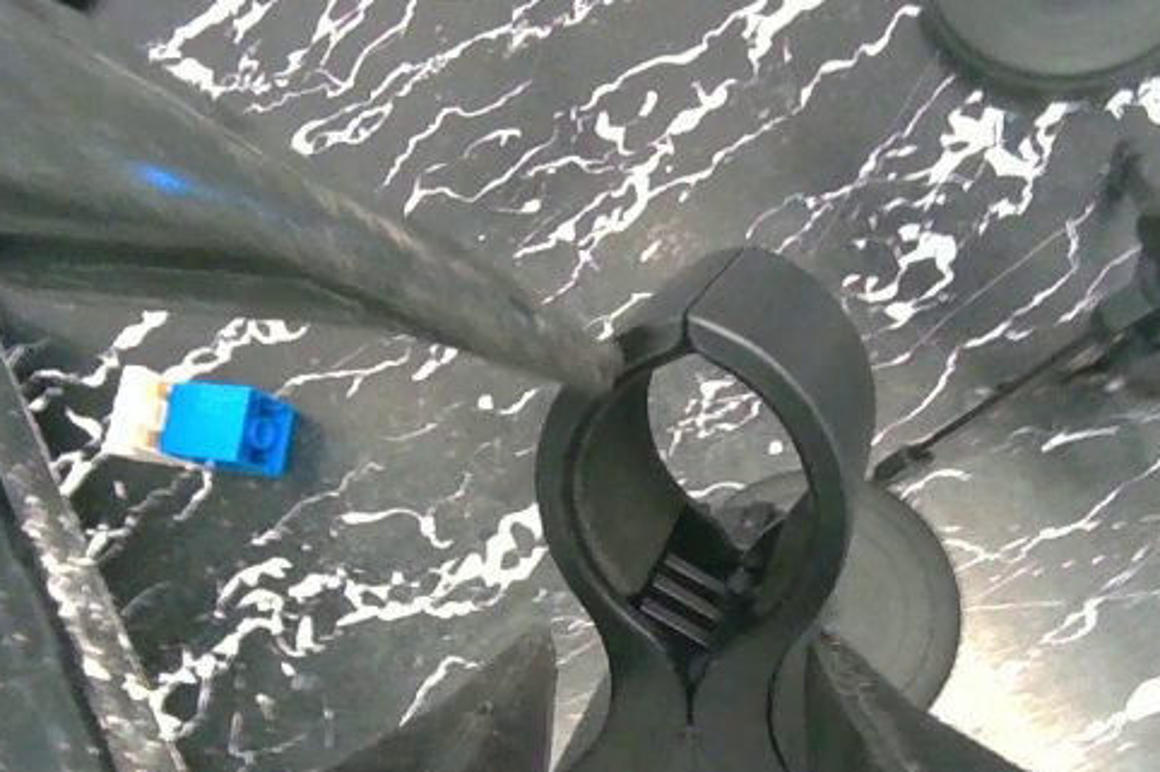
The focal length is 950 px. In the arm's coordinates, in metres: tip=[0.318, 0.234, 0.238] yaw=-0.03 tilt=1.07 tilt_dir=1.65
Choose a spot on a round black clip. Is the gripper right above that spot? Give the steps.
Round black clip: pixel (699, 602)
Where the gripper would land: (677, 654)
Offset right in the image ≈ 0.004 m
Offset up in the image ≈ 0.007 m
Image right, in the arm's axes = (cos(yaw), sin(yaw)) = (cos(-0.03), sin(-0.03)) = (1.000, -0.030)
Image up, in the arm's axes = (-sin(yaw), cos(yaw)) = (0.030, 1.000)
Move = offset right × image right + offset up × image up = 0.004 × (1.000, -0.030) + 0.007 × (0.030, 1.000) = (0.004, 0.007) m
Target = tip + move = (0.318, 0.234) + (0.004, 0.007) = (0.322, 0.241) m
Length of the move = √(0.004² + 0.007²) = 0.008 m
Lined up (within 0.02 m)? 0.008 < 0.02, so yes
